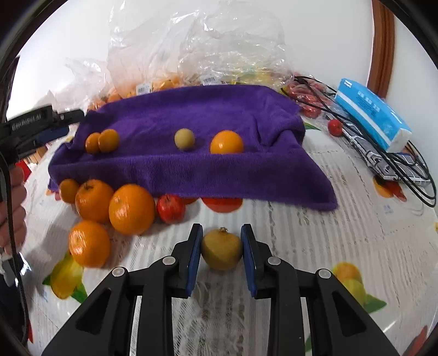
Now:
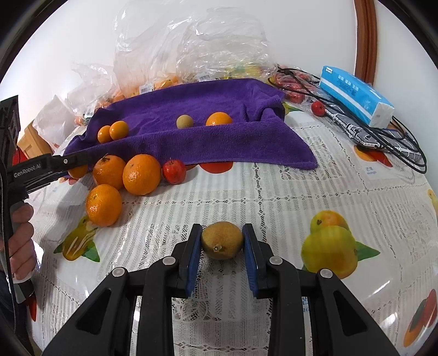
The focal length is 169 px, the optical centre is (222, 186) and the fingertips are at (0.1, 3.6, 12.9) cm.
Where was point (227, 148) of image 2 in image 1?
[236, 182]
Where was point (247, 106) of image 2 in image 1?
[258, 121]
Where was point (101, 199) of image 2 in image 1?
[85, 239]
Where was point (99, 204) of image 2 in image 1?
[84, 246]
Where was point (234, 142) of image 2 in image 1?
[246, 175]
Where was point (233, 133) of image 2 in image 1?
[245, 166]
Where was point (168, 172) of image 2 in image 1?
[164, 211]
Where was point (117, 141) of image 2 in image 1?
[104, 160]
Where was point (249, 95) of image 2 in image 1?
[260, 106]
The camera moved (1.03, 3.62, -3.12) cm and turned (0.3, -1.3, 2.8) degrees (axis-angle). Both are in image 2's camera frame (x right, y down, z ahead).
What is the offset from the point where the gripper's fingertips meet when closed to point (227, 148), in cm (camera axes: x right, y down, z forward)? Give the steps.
In image 1: (236, 182)
Lens distortion: small
With the camera's turn undone = (236, 182) rotated by (-0.3, 1.3, -2.8) degrees = (240, 182)
Parallax in y = 182 − 148 = 34 px
Pixels from centre = 182 − 186 = -4 px
Depth = (focal length × move down − pixels from centre × move ahead) ÷ parallax = (169 × 3.62 − (-4) × (-3.12)) ÷ 34 = (611.78 − 12.48) ÷ 34 = 599.3 ÷ 34 = 17.6 cm
Right of the camera = (x − centre x) × depth ÷ focal length = (227 − 222) × 17.6 ÷ 169 = 0.5 cm
Down from the camera = (y − centre y) × depth ÷ focal length = (148 − 186) × 17.6 ÷ 169 = -4.0 cm
Offset = (right, down, depth) − fingertips = (0.5, -4.0, 17.6) − (0.1, 3.6, 12.9) = (0.4, -7.6, 4.7) cm
Would closing now pinch that exact spot? no
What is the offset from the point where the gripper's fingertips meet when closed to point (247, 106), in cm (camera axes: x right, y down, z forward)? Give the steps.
In image 1: (258, 121)
Lens distortion: too large to triangulate
Depth ≈ 25.0 cm
Right of the camera ≈ 4.0 cm
Down from the camera ≈ -12.9 cm
Offset = (right, down, depth) − fingertips = (4.0, -12.9, 25.0) − (0.1, 3.6, 12.9) = (3.9, -16.5, 12.1) cm
Would closing now pinch that exact spot? no
